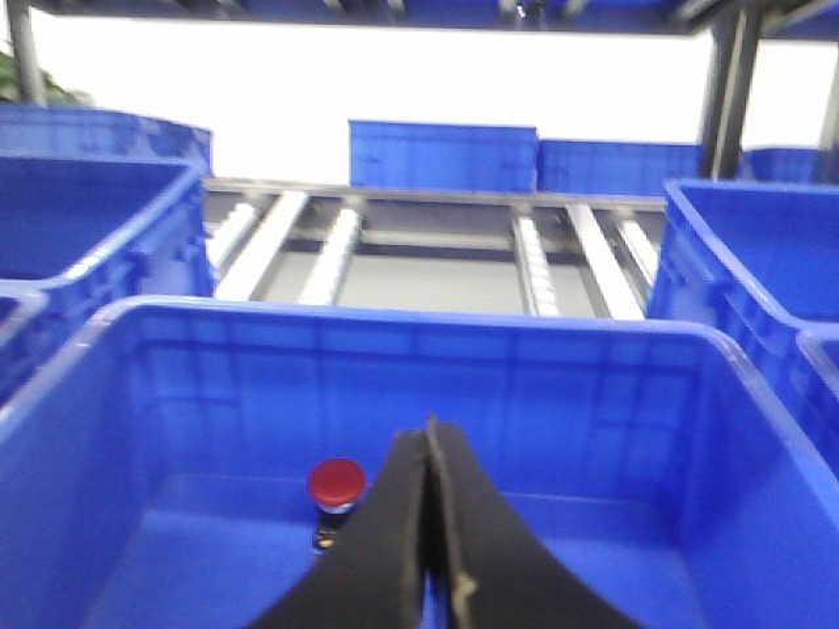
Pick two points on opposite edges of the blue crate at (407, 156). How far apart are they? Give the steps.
Physical size ≈ 35.6 cm
Edges: (352, 153), (535, 160)
Size in pixels = √((535 − 352)² + (160 − 153)²) = 183 px
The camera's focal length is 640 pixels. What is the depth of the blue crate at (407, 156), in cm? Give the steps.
Depth = focal length × physical size / size in pixels = 640 × 35.6 / 183 = 124.5 cm
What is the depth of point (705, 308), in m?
0.547
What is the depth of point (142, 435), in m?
0.466
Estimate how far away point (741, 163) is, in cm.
144.2
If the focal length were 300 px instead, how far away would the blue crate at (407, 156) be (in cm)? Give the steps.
Depth = focal length × physical size / size in pixels = 300 × 35.6 / 183 = 58.4 cm
